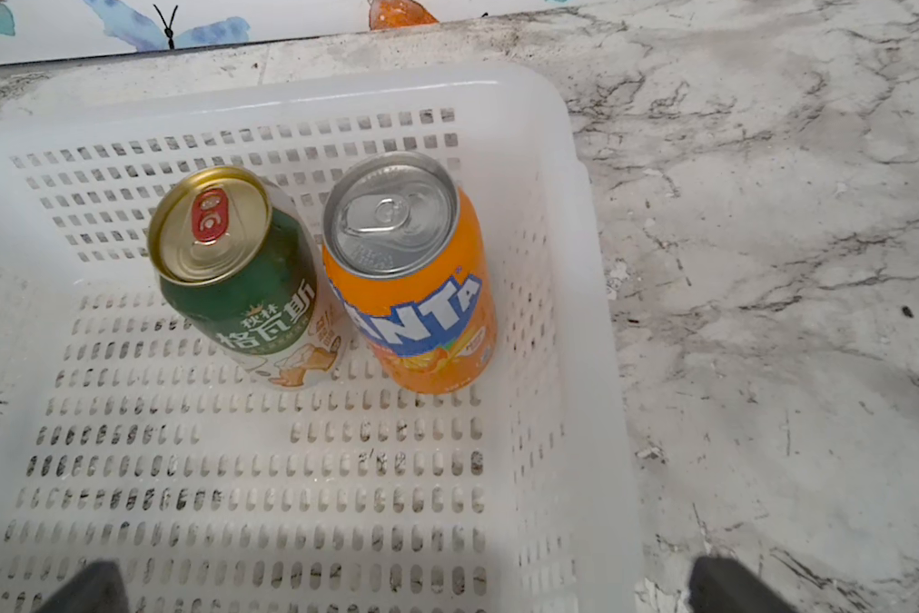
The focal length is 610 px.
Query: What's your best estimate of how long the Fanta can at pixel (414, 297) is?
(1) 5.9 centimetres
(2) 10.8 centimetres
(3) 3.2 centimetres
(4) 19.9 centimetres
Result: (2)
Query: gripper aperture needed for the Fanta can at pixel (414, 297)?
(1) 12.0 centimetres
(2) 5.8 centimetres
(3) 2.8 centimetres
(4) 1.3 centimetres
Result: (2)
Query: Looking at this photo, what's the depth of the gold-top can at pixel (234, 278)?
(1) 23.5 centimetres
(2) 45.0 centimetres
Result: (1)
